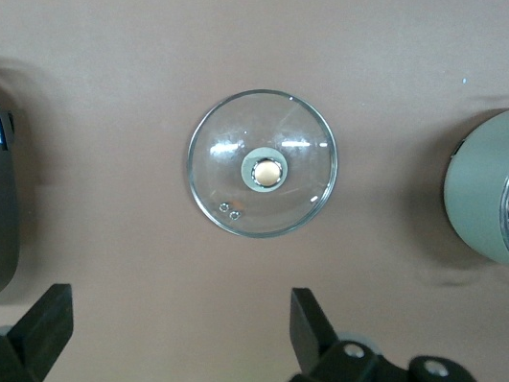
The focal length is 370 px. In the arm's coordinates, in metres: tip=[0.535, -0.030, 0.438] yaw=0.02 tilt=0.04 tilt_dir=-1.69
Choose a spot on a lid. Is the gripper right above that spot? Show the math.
Lid: at (263, 163)
Going straight down, the gripper lands at: (200, 170)
Error right in the picture ≈ 0.092 m
Error up in the picture ≈ 0.016 m
Picture right, in the arm's axes = (cos(yaw), sin(yaw)) = (cos(0.02), sin(0.02)) = (1.000, 0.020)
Picture up, in the arm's axes = (-sin(yaw), cos(yaw)) = (-0.020, 1.000)
Move = error right × picture right + error up × picture up = 0.092 × (1.000, 0.020) + 0.016 × (-0.020, 1.000) = (0.092, 0.018) m
New position = tip + move = (0.535, -0.030) + (0.092, 0.018) = (0.627, -0.012) m
Length of the move = √(0.092² + 0.018²) = 0.094 m
Lined up (within 0.02 m)? 0.094 ≥ 0.02, so no
